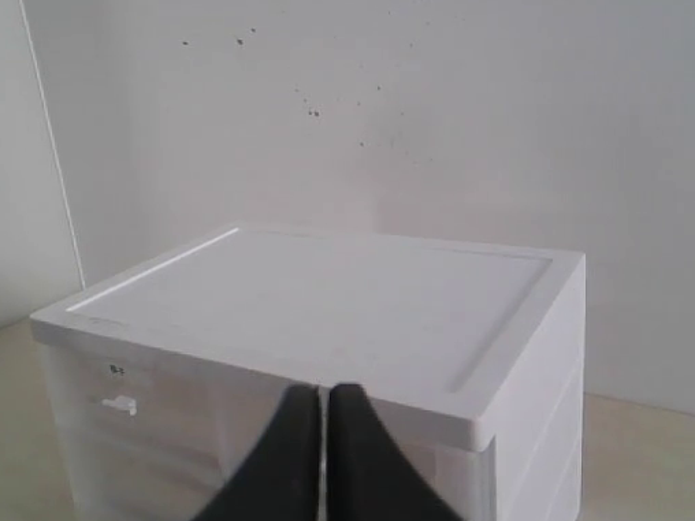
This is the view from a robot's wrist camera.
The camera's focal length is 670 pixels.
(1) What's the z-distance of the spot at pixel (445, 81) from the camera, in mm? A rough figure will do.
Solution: 729
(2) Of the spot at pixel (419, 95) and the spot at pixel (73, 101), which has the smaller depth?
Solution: spot at pixel (419, 95)
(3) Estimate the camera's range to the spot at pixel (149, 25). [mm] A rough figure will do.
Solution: 918
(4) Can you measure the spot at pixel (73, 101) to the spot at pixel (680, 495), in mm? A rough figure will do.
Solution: 971
